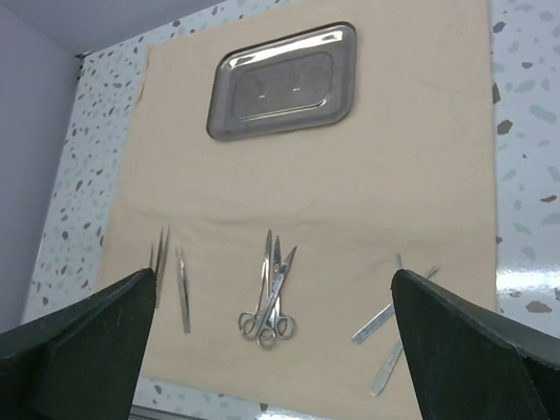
Input: Report the depth value at the spot at x=56, y=317.
A: 2.8 cm
B: 9.6 cm
C: 5.2 cm
D: 17.9 cm
Output: B
Input: Where along the depth axis is the spot at x=432, y=214, counting from the camera?
A: 47.3 cm
B: 86.8 cm
Output: A
Input: From where this photo was taken, how far away is the spot at x=505, y=91?
A: 47.9 cm
B: 74.7 cm
Output: A
Input: Depth ordering question: the spot at x=125, y=9 in front of the spot at x=283, y=341 relative to the camera?
A: Yes
B: No
Output: B
Input: The spot at x=85, y=18 — depth?
A: 87.4 cm
B: 141.0 cm
Output: A
Input: Camera distance of the spot at x=315, y=234?
A: 6.7 cm
B: 26.8 cm
C: 13.4 cm
D: 53.4 cm
Output: D
